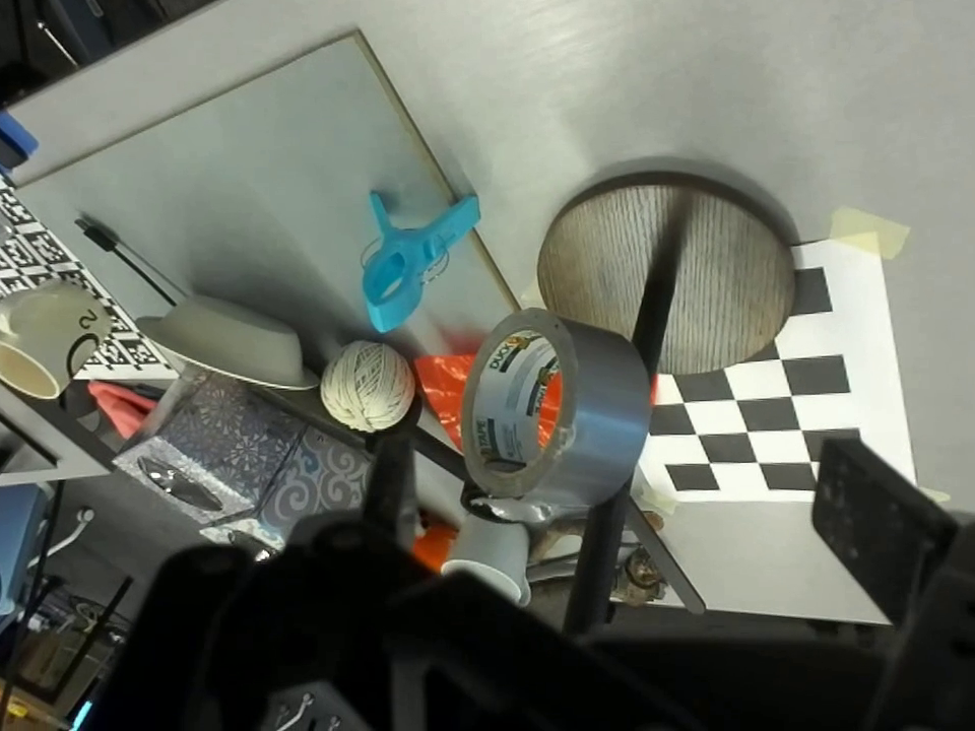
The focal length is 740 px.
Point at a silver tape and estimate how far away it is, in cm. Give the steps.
Location: (566, 473)
Edge pixels: (525, 503), (584, 323)
Size in pixels = √((584 - 525)² + (503 - 323)²) = 189 px
Real size ≈ 9.3 cm
Distance from the camera = focal length × real size / size in pixels = 740 × 9.3 / 189 = 36.4 cm
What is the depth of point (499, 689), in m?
0.080
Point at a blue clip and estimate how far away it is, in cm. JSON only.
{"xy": [411, 247], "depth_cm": 46.9}
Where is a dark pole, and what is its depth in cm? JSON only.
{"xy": [597, 559], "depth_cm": 36.7}
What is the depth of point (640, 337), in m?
0.475
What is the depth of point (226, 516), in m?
0.716
